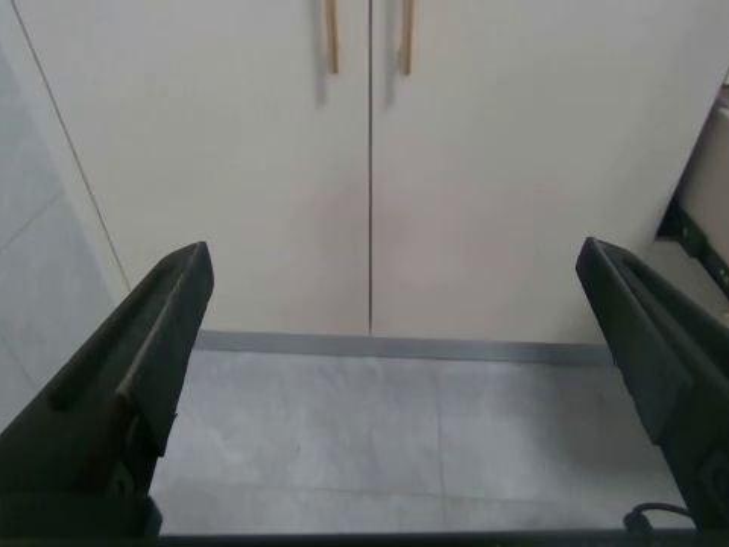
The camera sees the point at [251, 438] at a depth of 86.7 cm.
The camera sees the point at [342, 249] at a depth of 76.3 cm.
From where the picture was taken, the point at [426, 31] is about 56.2 cm away.
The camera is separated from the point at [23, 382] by 63.8 cm.
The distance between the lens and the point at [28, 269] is 63.8 cm.
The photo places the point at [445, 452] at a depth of 85.3 cm.
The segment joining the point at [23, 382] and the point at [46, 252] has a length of 17.3 cm.
